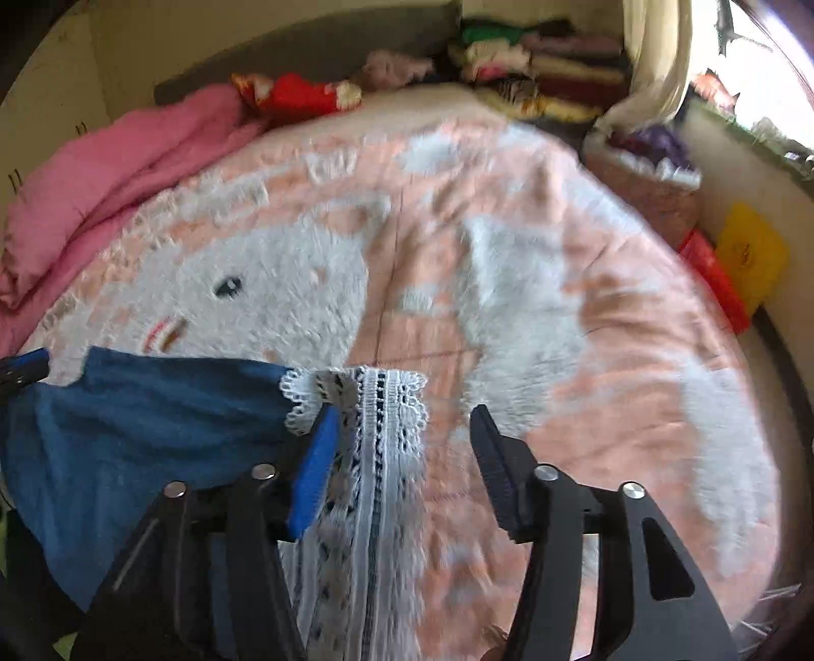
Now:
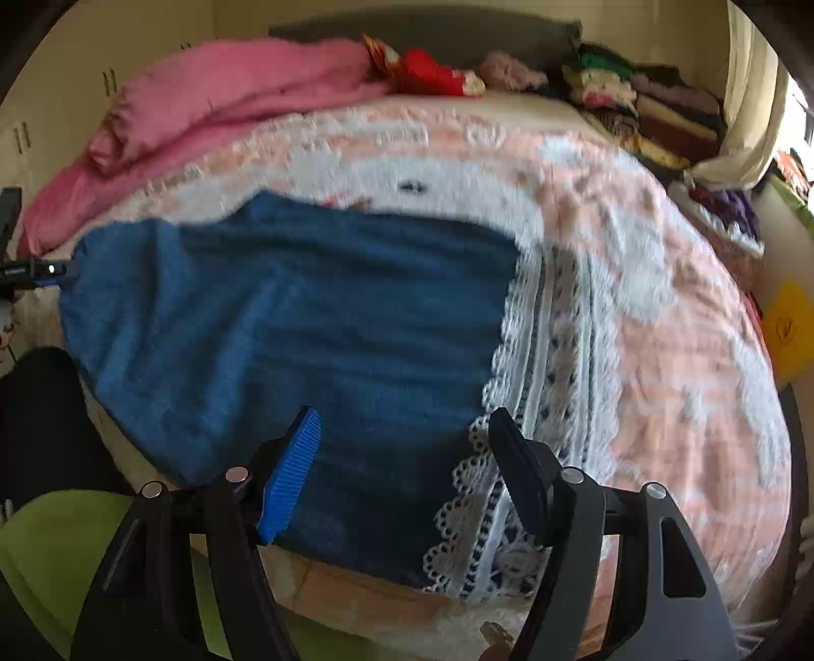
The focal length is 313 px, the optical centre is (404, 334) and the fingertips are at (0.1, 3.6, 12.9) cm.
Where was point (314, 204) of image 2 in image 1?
[130, 355]
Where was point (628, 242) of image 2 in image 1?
[498, 283]
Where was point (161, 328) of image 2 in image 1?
[64, 514]
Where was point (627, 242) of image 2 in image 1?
[496, 283]
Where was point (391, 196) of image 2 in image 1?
[202, 310]
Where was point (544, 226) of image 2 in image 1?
[365, 302]
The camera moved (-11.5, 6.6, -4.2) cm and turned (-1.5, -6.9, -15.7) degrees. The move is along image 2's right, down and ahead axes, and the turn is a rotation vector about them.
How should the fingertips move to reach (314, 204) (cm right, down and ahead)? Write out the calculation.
Match in image 1: (130, 355)
Lens distortion: too large to triangulate
Depth ≈ 23.1 cm
Right of the camera ≈ -7.3 cm
Down from the camera ≈ -10.6 cm
From the fingertips = (right, down, depth) - fingertips = (-7.3, -10.6, 23.1) - (0.1, 3.6, 12.9) = (-7.4, -14.2, 10.2) cm
Between the fingers? no
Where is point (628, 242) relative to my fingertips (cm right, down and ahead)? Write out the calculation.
Match in image 1: (498, 283)
Lens distortion: too large to triangulate
Depth ≈ 22.1 cm
Right of the camera ≈ 20.3 cm
Down from the camera ≈ -8.3 cm
From the fingertips = (right, down, depth) - fingertips = (20.3, -8.3, 22.1) - (0.1, 3.6, 12.9) = (20.2, -11.9, 9.2) cm
Between the fingers? no
